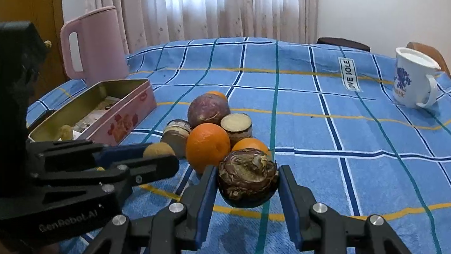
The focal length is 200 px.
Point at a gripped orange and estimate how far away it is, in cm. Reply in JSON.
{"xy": [207, 147], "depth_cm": 16.2}
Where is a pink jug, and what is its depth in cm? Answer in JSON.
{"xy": [99, 39], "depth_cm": 36.5}
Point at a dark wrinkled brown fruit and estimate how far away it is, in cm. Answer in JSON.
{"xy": [248, 178], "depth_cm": 10.6}
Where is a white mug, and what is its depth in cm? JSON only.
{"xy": [409, 83], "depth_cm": 26.0}
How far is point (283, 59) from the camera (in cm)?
40.4
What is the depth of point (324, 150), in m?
0.20
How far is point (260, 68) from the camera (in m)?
0.41
